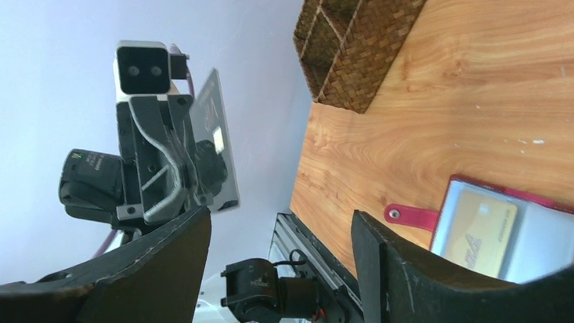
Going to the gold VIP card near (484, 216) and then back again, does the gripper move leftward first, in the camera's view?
No.

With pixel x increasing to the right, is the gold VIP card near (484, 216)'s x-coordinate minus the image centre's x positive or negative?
Positive.

